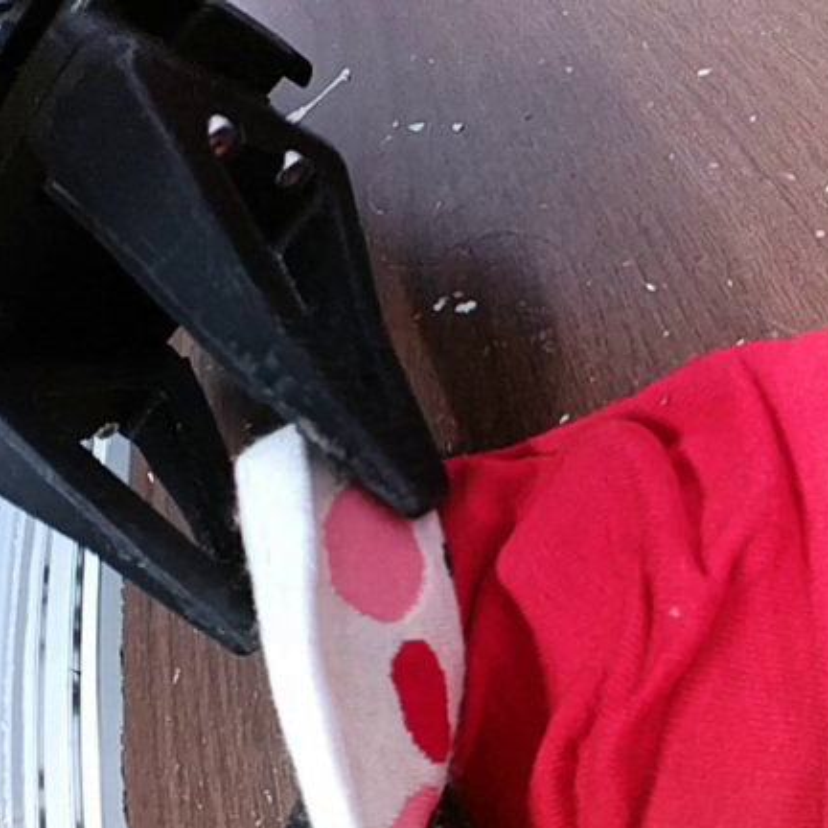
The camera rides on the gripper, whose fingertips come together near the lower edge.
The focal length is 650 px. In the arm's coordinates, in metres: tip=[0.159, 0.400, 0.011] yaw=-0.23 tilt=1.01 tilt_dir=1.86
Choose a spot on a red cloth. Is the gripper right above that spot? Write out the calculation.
Red cloth: pixel (717, 575)
Where the gripper would land: (409, 800)
Offset right in the image: about 0.054 m
Offset up in the image: about 0.027 m
Image right, in the arm's axes = (cos(yaw), sin(yaw)) = (cos(-0.23), sin(-0.23)) = (0.974, -0.228)
Image up, in the arm's axes = (-sin(yaw), cos(yaw)) = (0.228, 0.974)
Move = offset right * image right + offset up * image up = 0.054 * (0.974, -0.228) + 0.027 * (0.228, 0.974) = (0.059, 0.014) m
Goal = tip + move = (0.159, 0.400) + (0.059, 0.014) = (0.218, 0.414) m
Length of the move = sqrt(0.059^2 + 0.014^2) = 0.061 m
Lined up (within 0.02 m)? 0.061 >= 0.02, so no
